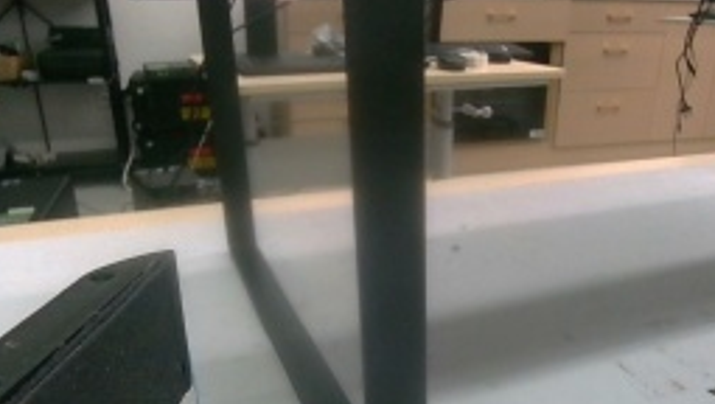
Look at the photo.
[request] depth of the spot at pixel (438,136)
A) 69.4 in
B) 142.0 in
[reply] A) 69.4 in
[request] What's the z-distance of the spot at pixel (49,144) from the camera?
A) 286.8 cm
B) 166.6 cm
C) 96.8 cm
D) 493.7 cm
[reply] A) 286.8 cm
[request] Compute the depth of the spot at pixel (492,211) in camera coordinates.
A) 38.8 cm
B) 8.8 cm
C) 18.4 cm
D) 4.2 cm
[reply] A) 38.8 cm
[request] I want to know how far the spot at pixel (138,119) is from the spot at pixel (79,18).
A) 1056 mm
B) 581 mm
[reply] B) 581 mm
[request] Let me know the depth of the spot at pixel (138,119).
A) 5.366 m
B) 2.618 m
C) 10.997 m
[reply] B) 2.618 m
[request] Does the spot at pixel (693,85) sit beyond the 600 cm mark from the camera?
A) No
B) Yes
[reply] A) No
